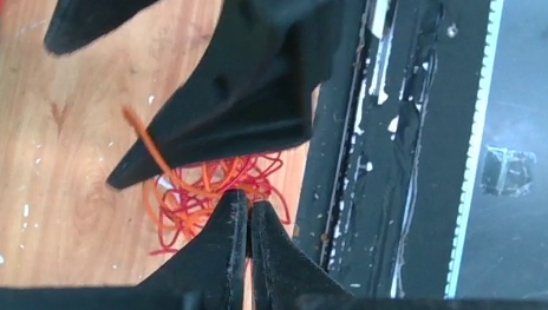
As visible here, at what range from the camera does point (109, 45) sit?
0.389 metres

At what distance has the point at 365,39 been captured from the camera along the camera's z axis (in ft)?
1.502

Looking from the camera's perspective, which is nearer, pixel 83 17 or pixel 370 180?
pixel 83 17

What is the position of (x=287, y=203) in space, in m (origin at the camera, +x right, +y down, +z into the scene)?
(0.011, 0.040, 0.432)

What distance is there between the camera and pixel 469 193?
48.5 cm

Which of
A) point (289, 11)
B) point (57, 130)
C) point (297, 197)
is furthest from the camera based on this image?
point (297, 197)

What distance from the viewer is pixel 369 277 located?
1.502 feet

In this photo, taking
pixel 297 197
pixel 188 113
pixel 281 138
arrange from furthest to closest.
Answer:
1. pixel 297 197
2. pixel 281 138
3. pixel 188 113

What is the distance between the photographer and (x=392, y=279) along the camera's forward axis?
0.462m

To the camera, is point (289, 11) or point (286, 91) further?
point (286, 91)

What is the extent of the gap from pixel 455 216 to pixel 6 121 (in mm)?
391

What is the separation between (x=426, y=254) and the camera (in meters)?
0.471

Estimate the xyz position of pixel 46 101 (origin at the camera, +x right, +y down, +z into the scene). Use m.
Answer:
(-0.172, -0.040, 0.377)

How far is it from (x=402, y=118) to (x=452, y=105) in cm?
5.3

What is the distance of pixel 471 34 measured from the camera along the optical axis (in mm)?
483

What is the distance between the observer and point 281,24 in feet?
0.356

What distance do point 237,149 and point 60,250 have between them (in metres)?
0.250

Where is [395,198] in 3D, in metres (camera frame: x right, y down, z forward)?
(0.108, 0.039, 0.464)

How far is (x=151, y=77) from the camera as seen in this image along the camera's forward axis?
400 millimetres

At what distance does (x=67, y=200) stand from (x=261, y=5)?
322 millimetres

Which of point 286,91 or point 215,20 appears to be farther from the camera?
point 215,20

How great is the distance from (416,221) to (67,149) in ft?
1.001

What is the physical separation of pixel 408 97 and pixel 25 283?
354 mm
